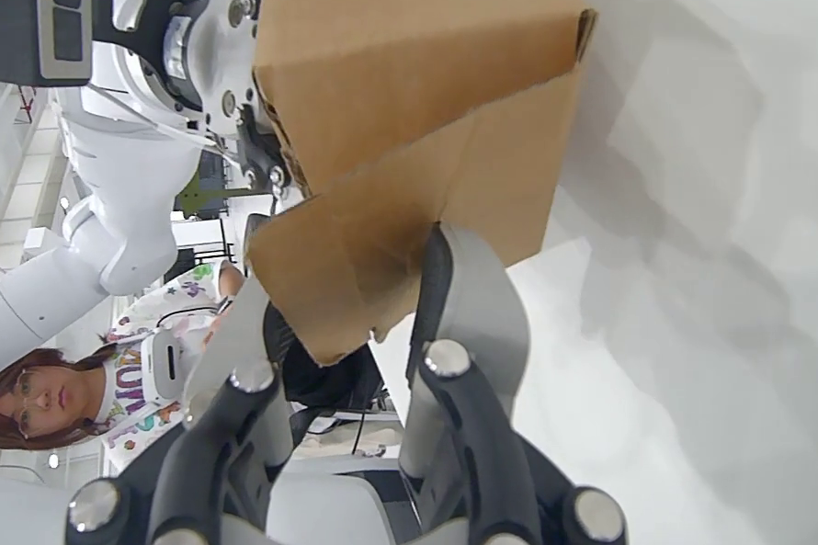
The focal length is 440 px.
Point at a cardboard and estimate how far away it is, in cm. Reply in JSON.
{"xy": [422, 46], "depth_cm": 10.6}
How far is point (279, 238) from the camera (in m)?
0.101
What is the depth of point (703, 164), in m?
0.119
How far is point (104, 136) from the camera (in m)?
0.336
